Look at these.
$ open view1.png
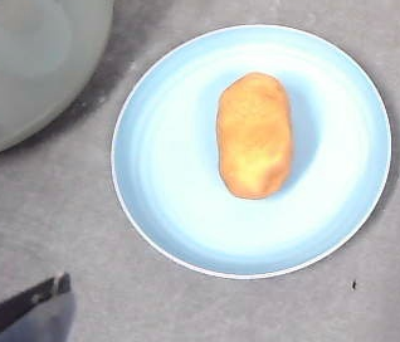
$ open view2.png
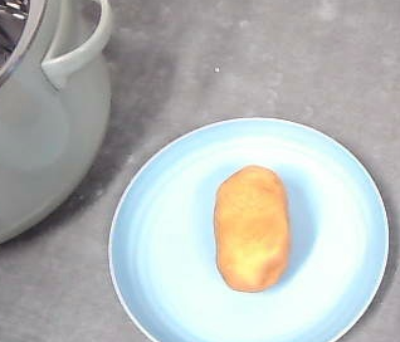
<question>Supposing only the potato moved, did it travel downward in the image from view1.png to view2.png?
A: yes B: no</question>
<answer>A</answer>
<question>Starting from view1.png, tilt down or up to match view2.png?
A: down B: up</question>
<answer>B</answer>
